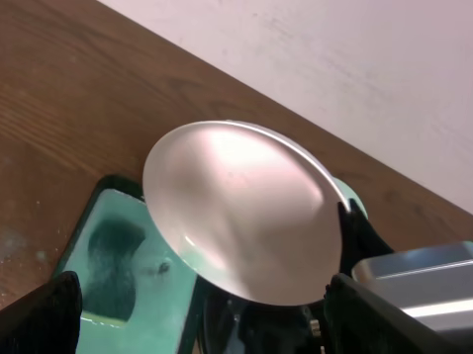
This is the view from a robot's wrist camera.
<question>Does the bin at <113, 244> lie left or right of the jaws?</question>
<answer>Left, as far as I can tell.</answer>
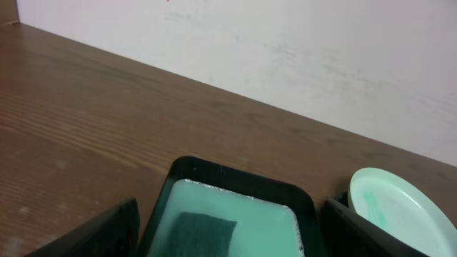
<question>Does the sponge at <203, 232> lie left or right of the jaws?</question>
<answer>Left, as far as I can tell.</answer>
